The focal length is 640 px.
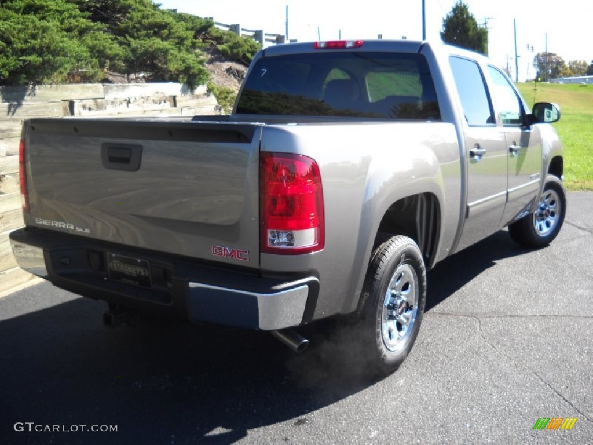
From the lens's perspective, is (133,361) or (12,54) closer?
(133,361)

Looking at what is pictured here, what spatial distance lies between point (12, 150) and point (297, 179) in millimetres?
3456

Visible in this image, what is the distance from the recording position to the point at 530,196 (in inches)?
233

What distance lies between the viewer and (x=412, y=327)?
397 centimetres

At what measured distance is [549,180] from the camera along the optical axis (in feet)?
21.2

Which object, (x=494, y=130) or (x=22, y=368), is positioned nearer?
(x=22, y=368)

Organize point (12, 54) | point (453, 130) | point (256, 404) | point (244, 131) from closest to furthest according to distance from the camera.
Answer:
point (244, 131) → point (256, 404) → point (453, 130) → point (12, 54)

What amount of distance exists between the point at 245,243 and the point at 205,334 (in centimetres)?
165

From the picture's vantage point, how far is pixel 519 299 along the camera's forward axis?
5180mm

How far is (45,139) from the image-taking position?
11.7 ft

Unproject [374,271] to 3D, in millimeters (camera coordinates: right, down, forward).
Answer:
(427, 266, 3469)

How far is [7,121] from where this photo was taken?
5.33 meters

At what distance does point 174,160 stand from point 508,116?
3441 millimetres

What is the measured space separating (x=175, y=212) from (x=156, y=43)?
6638mm

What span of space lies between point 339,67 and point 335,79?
97mm

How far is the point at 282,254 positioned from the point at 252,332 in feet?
5.35

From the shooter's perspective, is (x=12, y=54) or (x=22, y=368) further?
(x=12, y=54)

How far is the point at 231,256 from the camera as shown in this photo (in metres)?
3.00

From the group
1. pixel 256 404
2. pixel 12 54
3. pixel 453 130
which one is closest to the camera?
pixel 256 404

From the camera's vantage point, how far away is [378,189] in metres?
3.35

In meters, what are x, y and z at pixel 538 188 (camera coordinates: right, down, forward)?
(2.33, -0.33, 6.14)

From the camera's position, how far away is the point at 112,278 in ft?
11.2

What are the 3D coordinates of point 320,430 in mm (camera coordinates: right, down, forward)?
(121, 1046, 3215)
